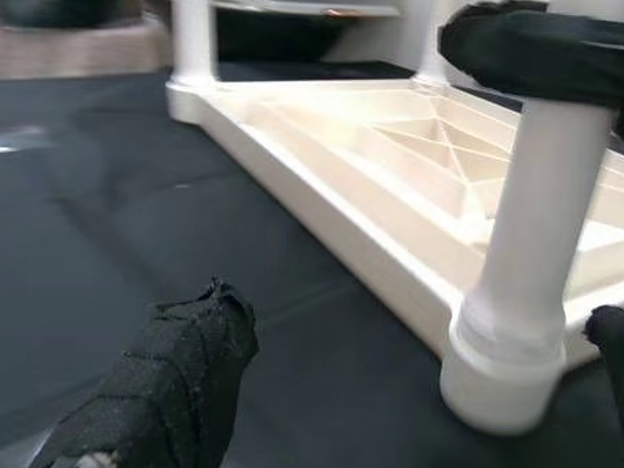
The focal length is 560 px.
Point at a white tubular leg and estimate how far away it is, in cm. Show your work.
Position in the image: (190, 7)
Edges: (172, 22), (211, 22)
Span in the image = 211 - 172 = 39 px
Physical span ≈ 3.4 cm
Depth = focal length * physical span / span in the image = 560 * 3.4 / 39 = 48.8 cm
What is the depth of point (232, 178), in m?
0.43
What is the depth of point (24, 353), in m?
0.24
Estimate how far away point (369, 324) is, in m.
0.29
